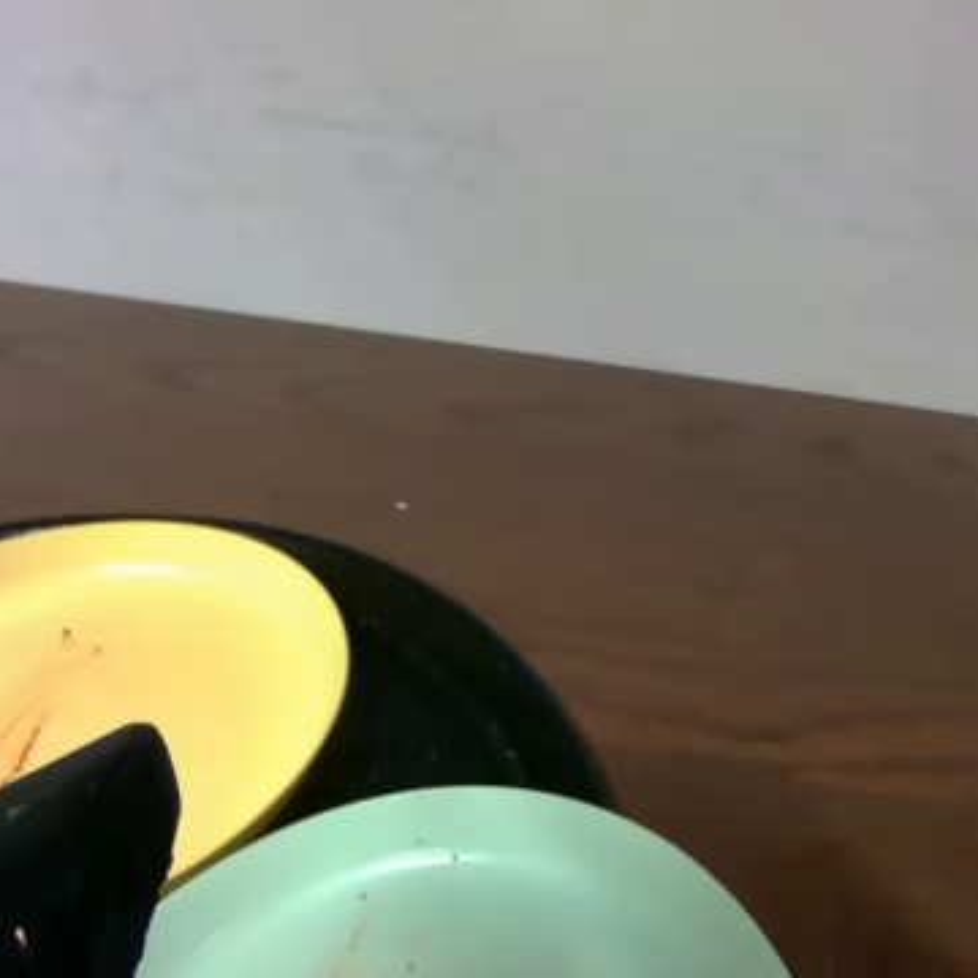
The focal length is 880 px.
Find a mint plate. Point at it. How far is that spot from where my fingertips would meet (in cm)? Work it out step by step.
Where the fingertips would meet: pixel (596, 809), depth ~ 9.5 cm
Mint plate: pixel (474, 897), depth ~ 24.8 cm
Forward = object depth - fingertip depth = 24.8 - 9.5 = 15.3 cm
Right of the fingertips ~ -3.5 cm
Down from the fingertips ~ 8.2 cm
Distance = sqrt(forward**2 + right**2 + down**2) = sqrt(15.3**2 + (-3.5)**2 + 8.2**2) = 17.7 cm
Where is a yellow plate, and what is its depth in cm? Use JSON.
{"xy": [36, 677], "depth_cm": 31.1}
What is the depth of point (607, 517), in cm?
45.3
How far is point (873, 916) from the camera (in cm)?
27.1
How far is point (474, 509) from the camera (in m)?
0.447
